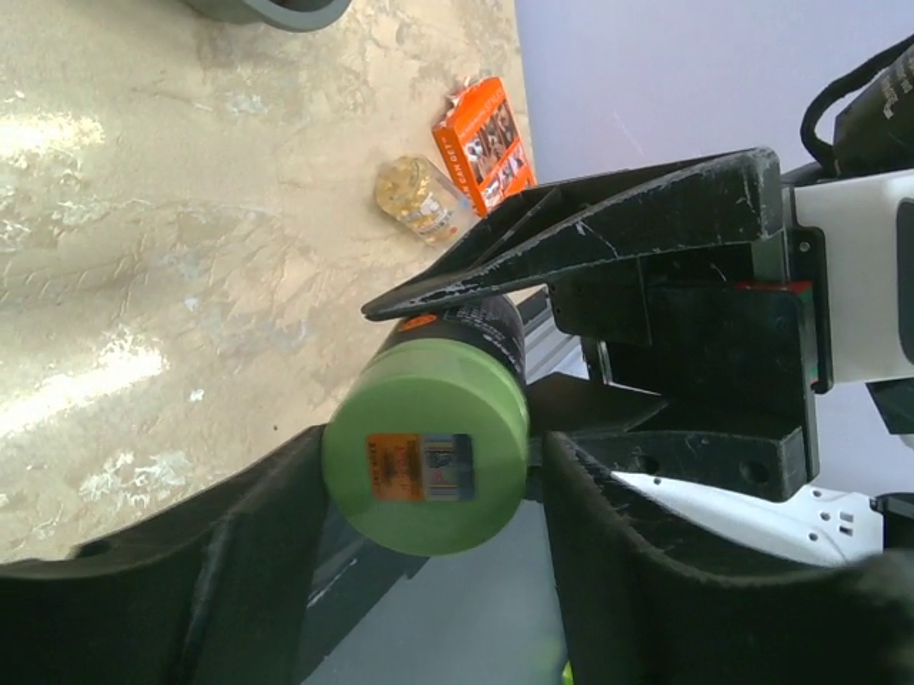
Q: What's the horizontal offset of the green bottle from the tool tip in this view?
A: left by 2 millimetres
Q: Could you estimate how far the green bottle is from the camera?
A: 129 millimetres
